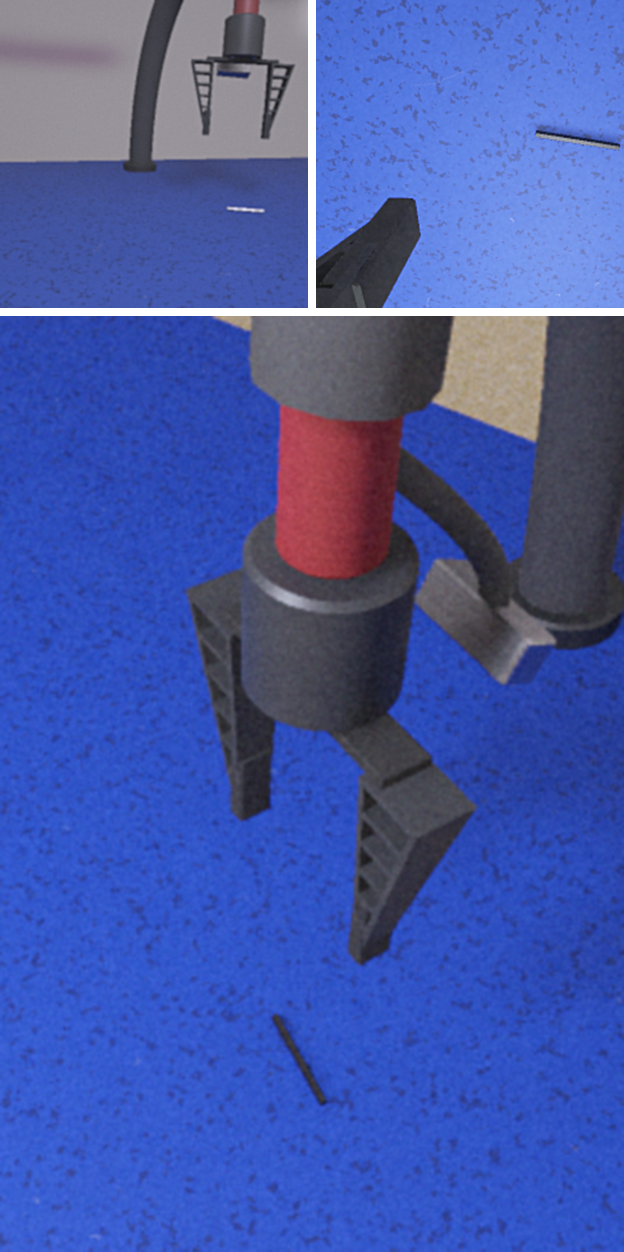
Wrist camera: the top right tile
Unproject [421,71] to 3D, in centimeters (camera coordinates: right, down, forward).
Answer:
(-3.0, -5.3, 24.0)

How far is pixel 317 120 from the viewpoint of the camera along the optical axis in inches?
10.81

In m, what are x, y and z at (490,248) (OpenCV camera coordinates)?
(0.017, 0.077, 0.292)

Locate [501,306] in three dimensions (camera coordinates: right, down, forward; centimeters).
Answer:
(2.9, 13.5, 31.7)

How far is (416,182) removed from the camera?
0.28m

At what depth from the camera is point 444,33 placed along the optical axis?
0.23m

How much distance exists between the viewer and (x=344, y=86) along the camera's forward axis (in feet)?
0.85

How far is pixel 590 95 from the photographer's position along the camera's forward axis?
220mm

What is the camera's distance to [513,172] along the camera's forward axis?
0.841 feet

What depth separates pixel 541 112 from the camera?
23.2cm

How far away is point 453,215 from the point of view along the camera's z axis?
285 millimetres

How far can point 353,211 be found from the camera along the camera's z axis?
0.30m
